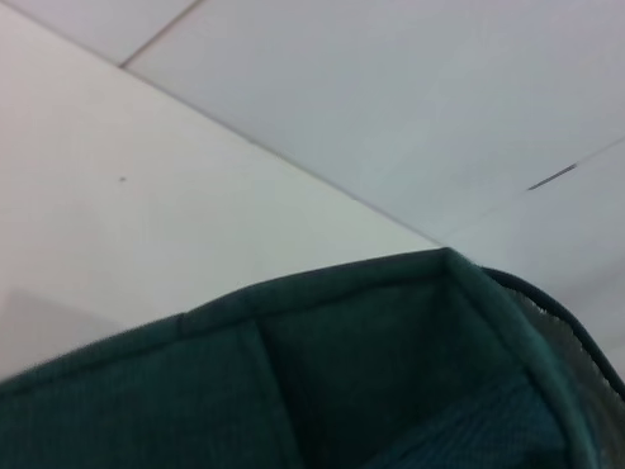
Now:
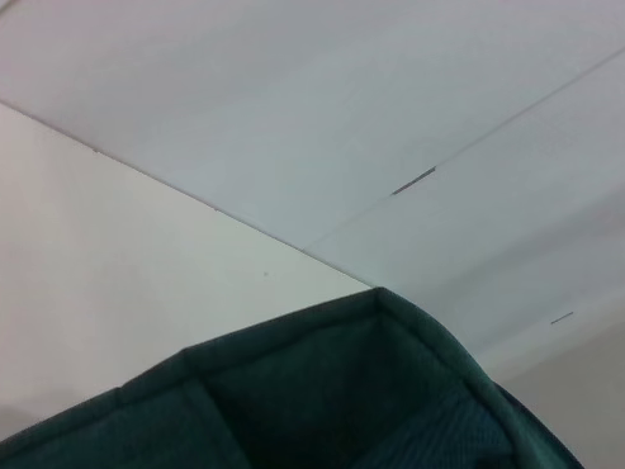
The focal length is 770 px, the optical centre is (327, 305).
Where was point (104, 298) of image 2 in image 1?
[251, 277]
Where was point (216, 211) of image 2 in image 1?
[355, 198]
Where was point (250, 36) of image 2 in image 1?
[401, 39]
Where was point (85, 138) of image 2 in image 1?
[244, 129]
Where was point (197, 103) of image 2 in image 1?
[346, 99]
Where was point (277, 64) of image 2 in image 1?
[424, 64]
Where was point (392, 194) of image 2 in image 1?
[529, 189]
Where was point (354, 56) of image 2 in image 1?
[500, 57]
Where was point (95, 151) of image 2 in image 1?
[251, 140]
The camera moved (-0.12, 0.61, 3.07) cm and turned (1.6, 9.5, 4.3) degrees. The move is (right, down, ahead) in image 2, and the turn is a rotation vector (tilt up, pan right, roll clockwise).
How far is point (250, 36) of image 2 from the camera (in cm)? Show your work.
In image 1: (401, 39)
Lens distortion: small
Without the rotation = (401, 39) rotated by (-1.6, -9.5, -4.3) degrees = (254, 63)
Parallax in y = 63 - 36 = 27 px
Pixels from centre = 63 - 305 = -242 px
Depth = (focal length × move down - pixels from centre × move ahead) / parallax = (770 × 0.61 - (-242) × 3.07) / 27 = (469.7 - (-742.94)) / 27 = 1212.64 / 27 = 44.9 cm
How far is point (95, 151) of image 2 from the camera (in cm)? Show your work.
In image 1: (251, 140)
Lens distortion: small
Without the rotation = (251, 140) rotated by (-1.6, -9.5, -4.3) degrees = (108, 169)
Parallax in y = 169 - 151 = 18 px
Pixels from centre = 169 - 305 = -136 px
Depth = (focal length × move down - pixels from centre × move ahead) / parallax = (770 × 0.61 - (-136) × 3.07) / 18 = (469.7 - (-417.52)) / 18 = 887.22 / 18 = 49.3 cm
